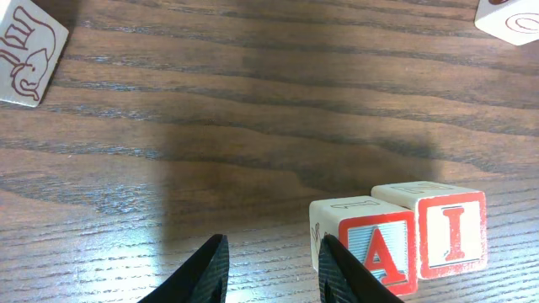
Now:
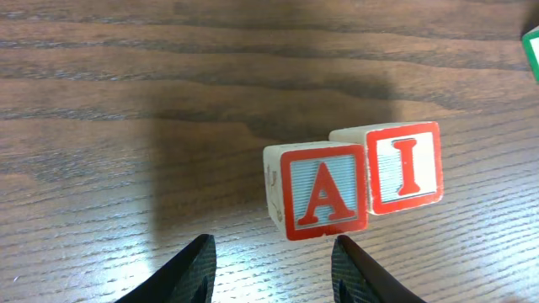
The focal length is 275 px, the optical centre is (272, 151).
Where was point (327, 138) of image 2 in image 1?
[369, 193]
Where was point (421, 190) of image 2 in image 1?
[466, 257]
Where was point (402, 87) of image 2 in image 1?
[443, 148]
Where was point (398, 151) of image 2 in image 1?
[447, 218]
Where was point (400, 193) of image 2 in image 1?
[446, 258]
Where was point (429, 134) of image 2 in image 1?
[476, 203]
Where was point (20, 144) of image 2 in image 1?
[89, 177]
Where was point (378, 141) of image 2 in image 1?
[428, 208]
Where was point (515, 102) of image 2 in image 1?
out of view
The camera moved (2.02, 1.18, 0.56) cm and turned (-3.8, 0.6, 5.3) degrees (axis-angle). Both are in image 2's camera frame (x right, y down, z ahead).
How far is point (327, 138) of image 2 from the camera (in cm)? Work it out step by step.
Same point in image 1: (369, 193)
Lens distortion: small
With the camera's turn undone = (369, 193) rotated by (3.8, -0.6, -5.3) degrees = (368, 166)
Parallax in x = 368 - 327 = 41 px
Pixels from centre = 368 - 272 = 96 px
Depth = (focal length * move right - pixels from centre * move ahead) / parallax = (275 * 2.02 - 96 * 0.56) / 41 = (555.5 - 53.76) / 41 = 501.74 / 41 = 12.2 cm
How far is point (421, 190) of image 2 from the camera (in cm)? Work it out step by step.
Same point in image 1: (466, 257)
Lens distortion: small
With the camera's turn undone = (466, 257) rotated by (3.8, -0.6, -5.3) degrees = (466, 218)
Parallax in x = 466 - 421 = 45 px
Pixels from centre = 466 - 272 = 194 px
Depth = (focal length * move right - pixels from centre * move ahead) / parallax = (275 * 2.02 - 194 * 0.56) / 45 = (555.5 - 108.64) / 45 = 446.86 / 45 = 9.9 cm
